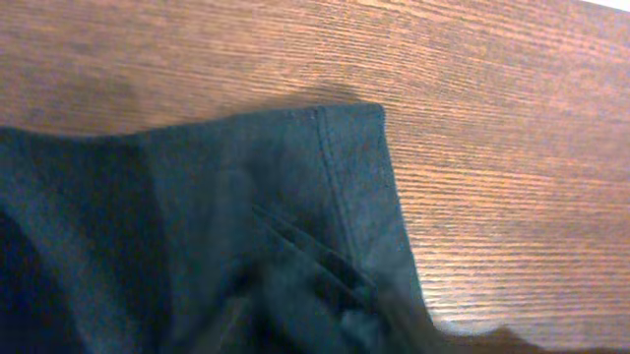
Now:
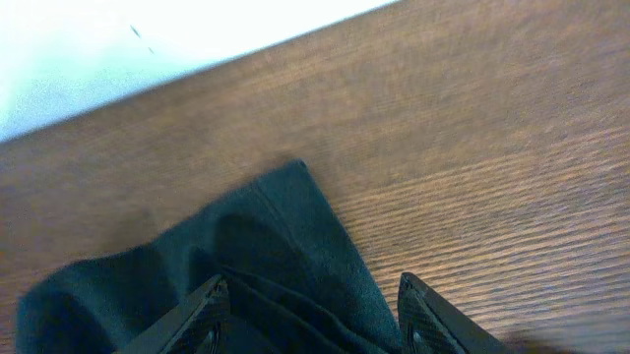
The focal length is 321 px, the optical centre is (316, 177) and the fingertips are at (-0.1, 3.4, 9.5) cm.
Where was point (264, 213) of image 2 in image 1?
[313, 152]
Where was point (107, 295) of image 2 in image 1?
[49, 200]
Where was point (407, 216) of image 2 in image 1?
[452, 203]
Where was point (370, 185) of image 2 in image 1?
[428, 160]
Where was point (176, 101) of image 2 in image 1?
out of view
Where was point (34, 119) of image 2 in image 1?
out of view
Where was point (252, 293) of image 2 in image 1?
[286, 244]
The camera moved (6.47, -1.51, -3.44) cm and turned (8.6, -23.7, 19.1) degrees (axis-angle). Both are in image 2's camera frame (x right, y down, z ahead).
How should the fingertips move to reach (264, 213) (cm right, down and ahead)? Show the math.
Same point in image 1: (313, 152)
Lens distortion: small
Corrected for the turn = (313, 152) rotated by (-8.6, 23.7, -19.1) degrees = (450, 179)
Disparity in x = 450 - 264 = 186 px
Pixels from centre = 450 - 316 = 134 px
Depth = (focal length * move right - pixels from centre * move ahead) / disparity = (321 * 6.47 - 134 * (-3.44)) / 186 = (2076.87 - (-460.96)) / 186 = 2537.83 / 186 = 13.6 cm
Right of the camera = (x - centre x) * depth / focal length = (264 - 316) * 13.6 / 321 = -2.2 cm
Down from the camera = (y - centre y) * depth / focal length = (213 - 177) * 13.6 / 321 = 1.5 cm
From the fingertips = (right, down, depth) - fingertips = (-2.2, 1.5, 13.6) - (-0.1, 3.4, 9.5) = (-2.1, -1.9, 4.1) cm
Would the fingertips close on that exact spot? no
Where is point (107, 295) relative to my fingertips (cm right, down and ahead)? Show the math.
Same point in image 1: (49, 200)
Lens distortion: small
Corrected for the turn = (49, 200) rotated by (-8.6, 23.7, -19.1) degrees = (241, 293)
Disparity in x = 241 - 107 = 134 px
Pixels from centre = 241 - 316 = -75 px
Depth = (focal length * move right - pixels from centre * move ahead) / disparity = (321 * 6.47 - (-75) * (-3.44)) / 134 = (2076.87 - 258) / 134 = 1818.87 / 134 = 13.6 cm
Right of the camera: about -9.0 cm
Down from the camera: about 5.1 cm
From the fingertips = (right, down, depth) - fingertips = (-9.0, 5.1, 13.6) - (-0.1, 3.4, 9.5) = (-8.9, 1.7, 4.1) cm
Would the fingertips close on that exact spot? no
